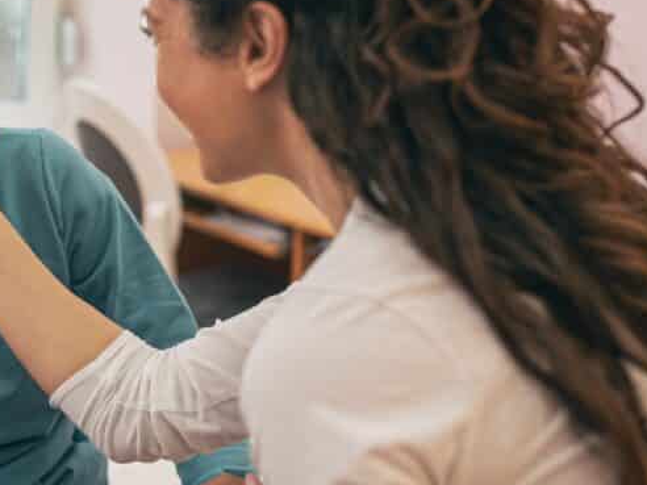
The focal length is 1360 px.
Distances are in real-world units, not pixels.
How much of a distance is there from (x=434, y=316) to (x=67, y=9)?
3.02 meters

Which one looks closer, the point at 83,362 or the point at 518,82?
the point at 518,82

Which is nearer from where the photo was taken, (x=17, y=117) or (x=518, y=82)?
(x=518, y=82)

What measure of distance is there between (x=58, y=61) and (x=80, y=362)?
2688 mm

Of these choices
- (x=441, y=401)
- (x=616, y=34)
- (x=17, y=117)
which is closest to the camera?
(x=441, y=401)

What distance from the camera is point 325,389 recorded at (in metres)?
0.86

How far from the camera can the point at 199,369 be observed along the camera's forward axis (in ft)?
3.79

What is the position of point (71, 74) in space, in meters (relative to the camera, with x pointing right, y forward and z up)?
(-0.70, 3.72, 0.47)

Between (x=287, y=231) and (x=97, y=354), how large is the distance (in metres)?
1.88

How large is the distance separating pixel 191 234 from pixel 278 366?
2576 mm

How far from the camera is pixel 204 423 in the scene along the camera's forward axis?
115 centimetres

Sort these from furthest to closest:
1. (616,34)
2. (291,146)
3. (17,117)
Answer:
(17,117) > (616,34) > (291,146)

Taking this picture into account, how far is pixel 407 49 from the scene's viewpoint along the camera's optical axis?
896 mm

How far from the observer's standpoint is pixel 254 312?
1182 mm

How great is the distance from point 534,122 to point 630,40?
6.98ft

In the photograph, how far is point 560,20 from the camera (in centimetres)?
97

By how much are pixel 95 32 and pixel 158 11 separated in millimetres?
2661

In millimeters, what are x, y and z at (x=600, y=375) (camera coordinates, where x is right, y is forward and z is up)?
(171, 867, -82)

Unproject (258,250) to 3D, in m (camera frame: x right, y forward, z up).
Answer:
(-0.15, 3.04, -0.02)

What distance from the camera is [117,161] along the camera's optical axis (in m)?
2.84

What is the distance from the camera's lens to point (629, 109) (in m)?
2.95

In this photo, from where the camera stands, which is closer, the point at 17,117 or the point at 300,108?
the point at 300,108

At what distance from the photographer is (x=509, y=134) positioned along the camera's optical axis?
2.97 feet
